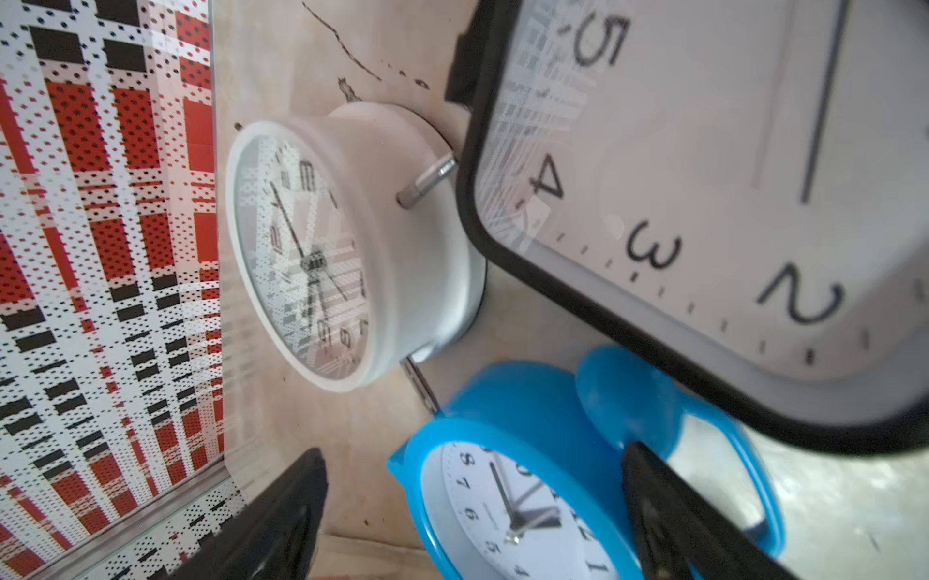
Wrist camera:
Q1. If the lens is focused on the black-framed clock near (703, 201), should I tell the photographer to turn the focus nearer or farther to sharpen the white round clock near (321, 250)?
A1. farther

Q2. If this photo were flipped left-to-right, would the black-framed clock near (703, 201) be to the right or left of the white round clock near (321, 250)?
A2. left

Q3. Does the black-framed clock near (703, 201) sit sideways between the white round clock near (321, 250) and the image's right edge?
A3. yes

